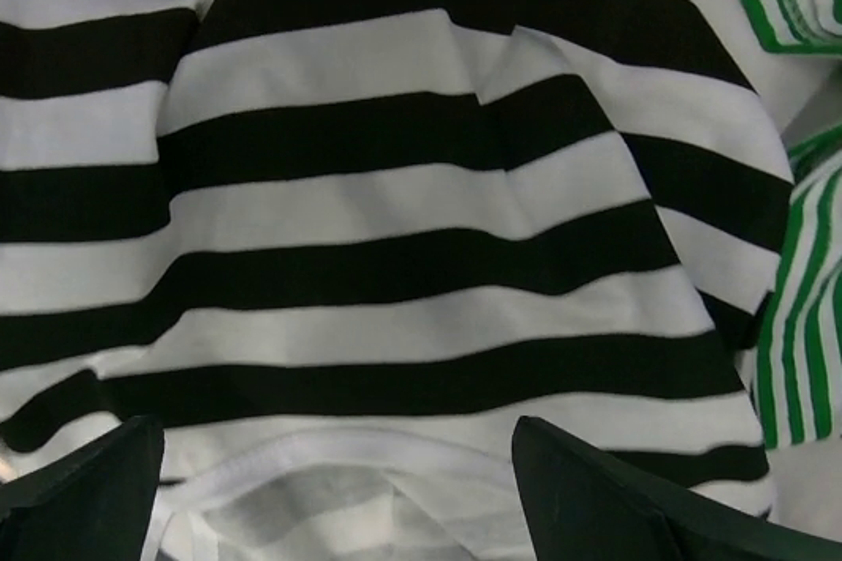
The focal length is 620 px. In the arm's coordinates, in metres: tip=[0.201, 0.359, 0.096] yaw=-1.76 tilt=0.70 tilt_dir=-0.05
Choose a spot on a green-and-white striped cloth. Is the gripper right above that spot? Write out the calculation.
Green-and-white striped cloth: at (798, 376)
Going straight down, the gripper lands at: (354, 387)
Offset right in the image ≈ 0.151 m
Offset up in the image ≈ -0.001 m
Image right, in the arm's axes = (cos(yaw), sin(yaw)) = (cos(-1.76), sin(-1.76)) = (-0.188, -0.982)
Image up, in the arm's axes = (-sin(yaw), cos(yaw)) = (0.982, -0.188)
Move = offset right × image right + offset up × image up = 0.151 × (-0.188, -0.982) + (-0.001) × (0.982, -0.188) = (-0.029, -0.148) m
Goal = tip + move = (0.201, 0.359) + (-0.029, -0.148) = (0.172, 0.211) m
Length of the move = √((-0.029)² + (-0.148)²) = 0.151 m
Lined up (within 0.02 m)? 0.151 ≥ 0.02, so no
